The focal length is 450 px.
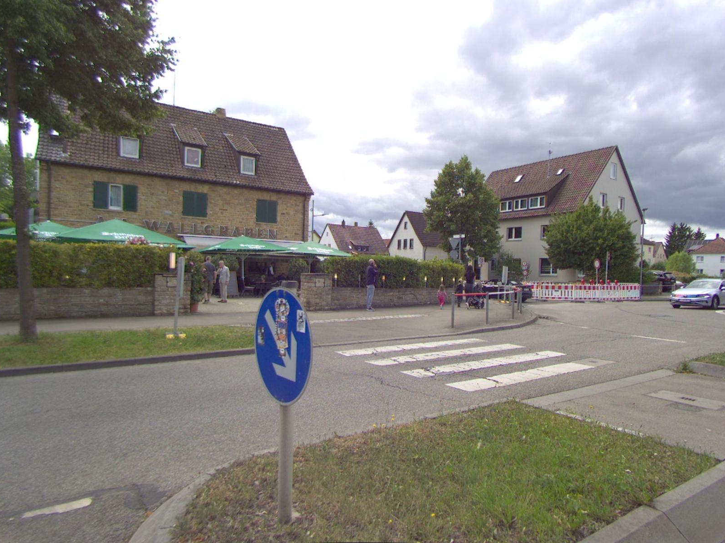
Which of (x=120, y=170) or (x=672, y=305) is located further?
(x=120, y=170)

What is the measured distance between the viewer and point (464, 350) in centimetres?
872

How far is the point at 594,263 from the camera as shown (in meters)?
27.8

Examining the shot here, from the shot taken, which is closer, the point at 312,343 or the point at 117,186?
the point at 312,343

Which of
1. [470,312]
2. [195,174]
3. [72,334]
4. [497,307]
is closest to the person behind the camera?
[72,334]

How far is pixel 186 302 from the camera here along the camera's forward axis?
14.2m

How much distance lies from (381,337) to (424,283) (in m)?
9.54

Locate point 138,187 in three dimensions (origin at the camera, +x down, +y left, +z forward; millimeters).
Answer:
(-4548, 12575, 25095)

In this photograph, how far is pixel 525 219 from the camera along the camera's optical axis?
42121mm

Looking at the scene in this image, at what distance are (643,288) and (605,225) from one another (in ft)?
17.2

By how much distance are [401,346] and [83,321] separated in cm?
803

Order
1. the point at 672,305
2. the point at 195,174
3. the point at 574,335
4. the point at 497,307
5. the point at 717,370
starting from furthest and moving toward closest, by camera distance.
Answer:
the point at 195,174 → the point at 672,305 → the point at 497,307 → the point at 574,335 → the point at 717,370

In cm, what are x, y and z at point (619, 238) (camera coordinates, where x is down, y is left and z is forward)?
(-238, -1918, 3326)

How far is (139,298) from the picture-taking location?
13147 millimetres

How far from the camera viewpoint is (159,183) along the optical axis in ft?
84.3

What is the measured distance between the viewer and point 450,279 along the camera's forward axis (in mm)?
20669

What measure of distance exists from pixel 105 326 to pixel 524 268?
31.4m

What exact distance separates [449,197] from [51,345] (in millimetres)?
34404

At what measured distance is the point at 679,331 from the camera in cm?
1197

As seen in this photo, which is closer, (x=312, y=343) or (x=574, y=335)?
(x=312, y=343)

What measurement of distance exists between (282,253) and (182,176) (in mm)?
7279

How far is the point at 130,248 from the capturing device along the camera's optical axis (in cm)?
1289

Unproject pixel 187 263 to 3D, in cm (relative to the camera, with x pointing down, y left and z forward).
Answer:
(-24, 548, 1400)
